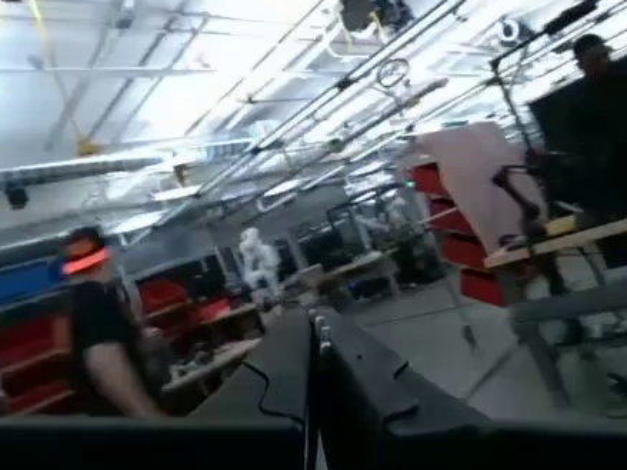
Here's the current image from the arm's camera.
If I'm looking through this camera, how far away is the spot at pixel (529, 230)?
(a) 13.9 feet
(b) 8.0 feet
b
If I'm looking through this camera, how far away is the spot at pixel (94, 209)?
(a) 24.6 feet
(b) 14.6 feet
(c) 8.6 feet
b
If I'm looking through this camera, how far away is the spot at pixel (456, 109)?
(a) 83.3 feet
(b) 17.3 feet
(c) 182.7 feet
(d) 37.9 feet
b
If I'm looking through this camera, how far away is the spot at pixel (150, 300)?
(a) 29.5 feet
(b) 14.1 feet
b
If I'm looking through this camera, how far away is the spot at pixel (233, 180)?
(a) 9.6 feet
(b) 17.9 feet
b
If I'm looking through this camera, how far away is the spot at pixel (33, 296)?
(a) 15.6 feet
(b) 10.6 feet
b
